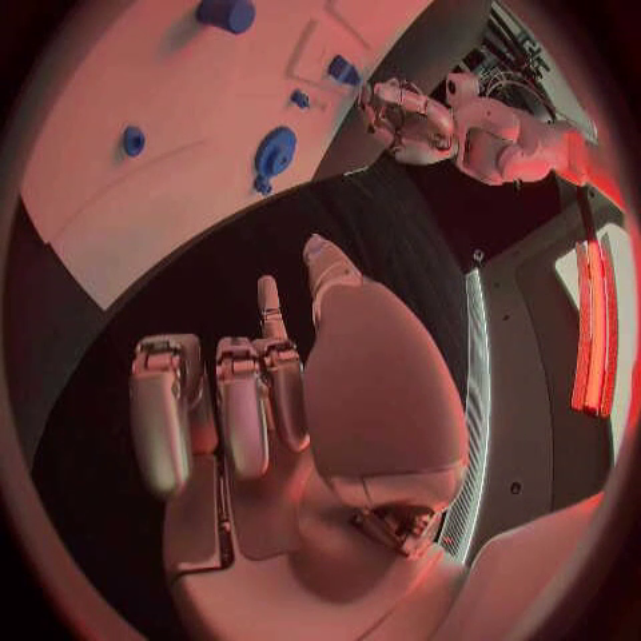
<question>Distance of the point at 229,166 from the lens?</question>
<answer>14.2 cm</answer>
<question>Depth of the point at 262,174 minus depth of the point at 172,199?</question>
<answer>6.6 cm</answer>
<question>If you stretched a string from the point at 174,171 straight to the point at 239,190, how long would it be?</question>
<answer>9.6 cm</answer>
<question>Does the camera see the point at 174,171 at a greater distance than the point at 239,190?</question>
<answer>no</answer>
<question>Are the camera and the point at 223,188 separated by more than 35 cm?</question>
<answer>no</answer>
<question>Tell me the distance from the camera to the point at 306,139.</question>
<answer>20.3 cm</answer>
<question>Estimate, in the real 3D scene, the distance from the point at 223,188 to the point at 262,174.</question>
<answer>4.8 cm</answer>
